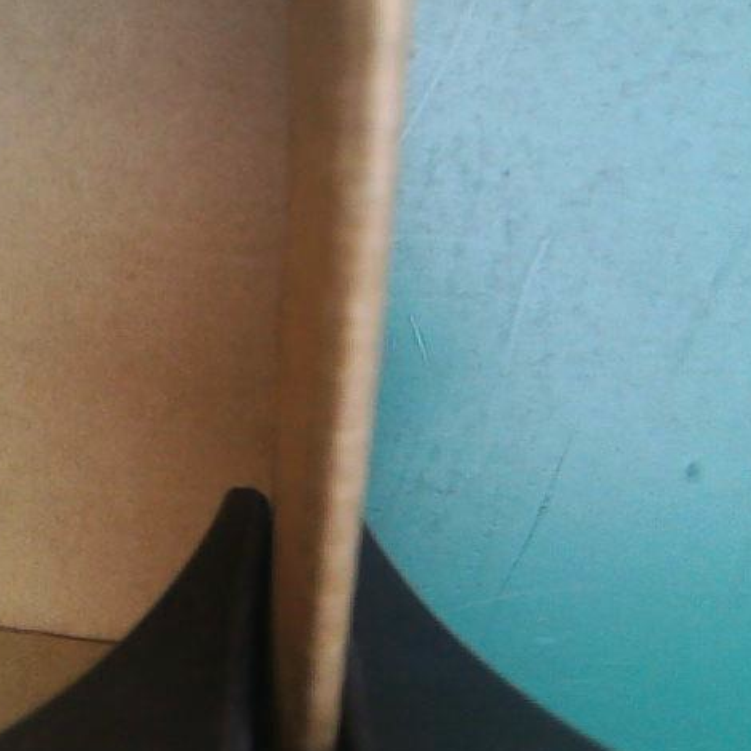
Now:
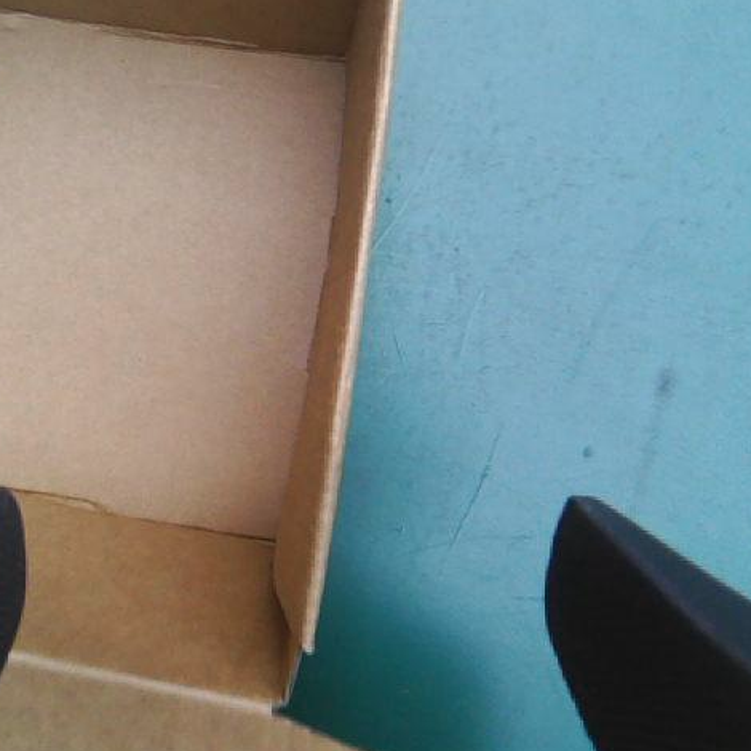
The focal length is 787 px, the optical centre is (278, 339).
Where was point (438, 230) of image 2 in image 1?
[477, 143]
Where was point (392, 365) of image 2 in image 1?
[407, 359]
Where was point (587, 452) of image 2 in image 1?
[692, 470]
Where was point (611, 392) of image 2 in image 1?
[734, 382]
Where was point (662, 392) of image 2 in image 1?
out of view
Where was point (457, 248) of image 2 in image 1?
[507, 171]
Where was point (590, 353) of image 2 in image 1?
[707, 327]
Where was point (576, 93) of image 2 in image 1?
out of view
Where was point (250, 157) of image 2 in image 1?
[163, 31]
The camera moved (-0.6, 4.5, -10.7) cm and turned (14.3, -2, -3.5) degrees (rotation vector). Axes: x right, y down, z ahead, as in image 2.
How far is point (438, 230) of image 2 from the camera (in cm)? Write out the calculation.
Match in image 1: (477, 143)
Lens distortion: small
Without the rotation = (477, 143) rotated by (-14.3, 2, 3.5) degrees = (506, 355)
Shift in y = 355 - 230 = 125 px
Pixels from centre = 355 - 339 = 16 px
Depth = (focal length * move down - pixels from centre * move ahead) / shift = (787 * 4.5 - 16 * (-10.7)) / 125 = (3541.5 - (-171.2)) / 125 = 3712.7 / 125 = 29.7 cm
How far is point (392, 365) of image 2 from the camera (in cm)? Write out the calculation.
Match in image 1: (407, 359)
Lens distortion: small
Without the rotation = (407, 359) rotated by (-14.3, 2, 3.5) degrees = (434, 571)
Shift in y = 571 - 365 = 206 px
Pixels from centre = 571 - 339 = 232 px
Depth = (focal length * move down - pixels from centre * move ahead) / shift = (787 * 4.5 - 232 * (-10.7)) / 206 = (3541.5 - (-2482.4)) / 206 = 6023.9 / 206 = 29.2 cm
